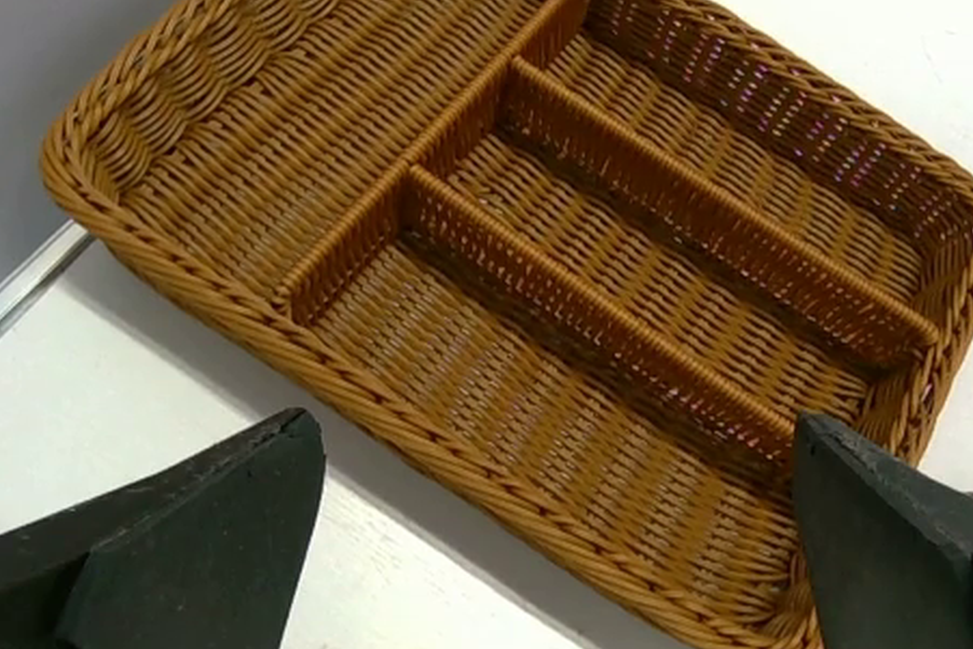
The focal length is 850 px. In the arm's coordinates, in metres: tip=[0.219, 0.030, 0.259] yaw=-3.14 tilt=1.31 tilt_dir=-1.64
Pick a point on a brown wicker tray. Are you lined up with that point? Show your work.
Brown wicker tray: at (497, 186)
Where the gripper would land if lowered vertically: (424, 597)
Offset right in the picture ≈ 0.019 m
Offset up in the picture ≈ 0.210 m
Picture right, in the arm's axes = (cos(yaw), sin(yaw)) = (cos(-3.14), sin(-3.14)) = (-1.000, -0.002)
Picture up, in the arm's axes = (-sin(yaw), cos(yaw)) = (0.002, -1.000)
Move = offset right * picture right + offset up * picture up = 0.019 * (-1.000, -0.002) + 0.210 * (0.002, -1.000) = (-0.019, -0.210) m
New position = tip + move = (0.219, 0.030) + (-0.019, -0.210) = (0.200, -0.180) m
Distance to move = sqrt((-0.019)^2 + (-0.210)^2) = 0.211 m
Lined up (within 0.02 m)? 0.211 >= 0.02, so no
